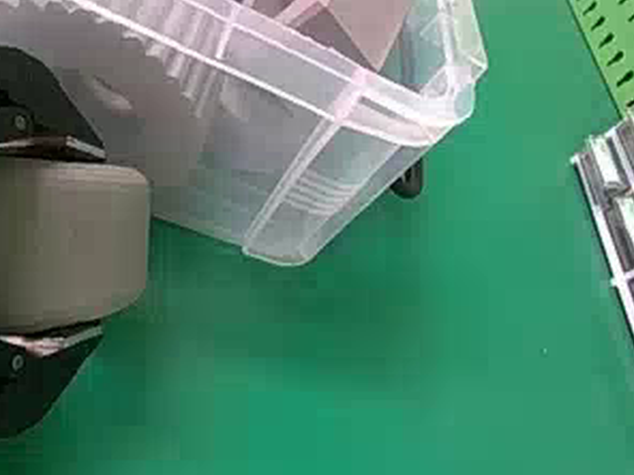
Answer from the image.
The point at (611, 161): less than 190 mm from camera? nope
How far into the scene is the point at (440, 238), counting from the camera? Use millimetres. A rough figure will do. 364 mm, roughly.
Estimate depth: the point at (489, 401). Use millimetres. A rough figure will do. It's 302 mm away.
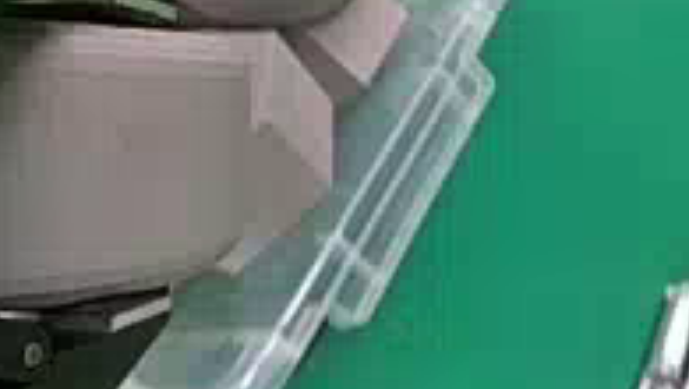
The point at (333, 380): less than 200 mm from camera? nope
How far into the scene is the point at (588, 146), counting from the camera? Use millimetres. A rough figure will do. 565 mm, roughly.
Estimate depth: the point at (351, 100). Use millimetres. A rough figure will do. It's 384 mm away.
